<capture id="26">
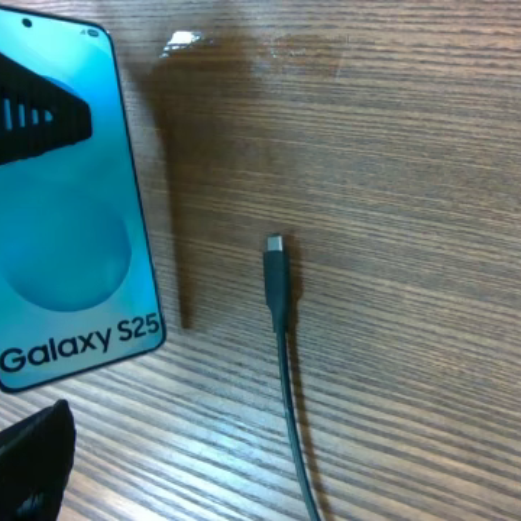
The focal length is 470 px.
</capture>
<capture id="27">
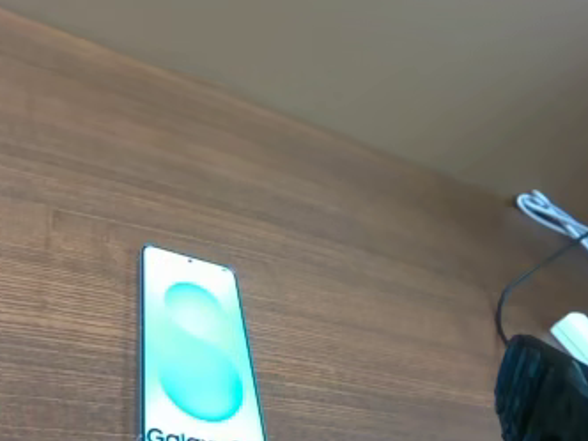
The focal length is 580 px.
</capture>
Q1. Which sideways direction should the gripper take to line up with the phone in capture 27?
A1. Left.

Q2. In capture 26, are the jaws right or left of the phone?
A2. Right.

